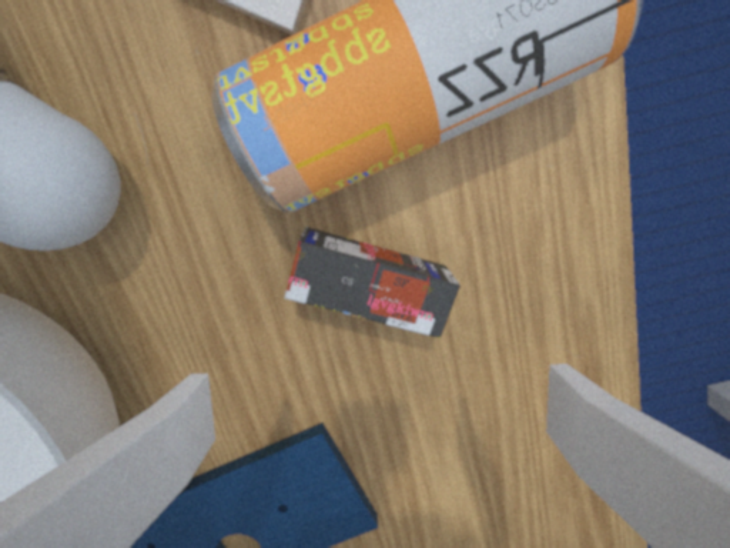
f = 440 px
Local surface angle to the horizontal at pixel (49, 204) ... 38 degrees
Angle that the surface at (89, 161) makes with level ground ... 73 degrees
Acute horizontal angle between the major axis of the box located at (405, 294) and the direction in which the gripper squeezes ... 18 degrees
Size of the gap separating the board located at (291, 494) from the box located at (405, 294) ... 7 cm
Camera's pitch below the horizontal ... 72 degrees
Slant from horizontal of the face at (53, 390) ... 86 degrees
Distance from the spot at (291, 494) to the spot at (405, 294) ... 13 cm
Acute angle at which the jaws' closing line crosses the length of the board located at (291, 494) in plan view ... 23 degrees
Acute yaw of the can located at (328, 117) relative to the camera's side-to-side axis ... 24 degrees
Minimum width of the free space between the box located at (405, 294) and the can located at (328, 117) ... 1 cm
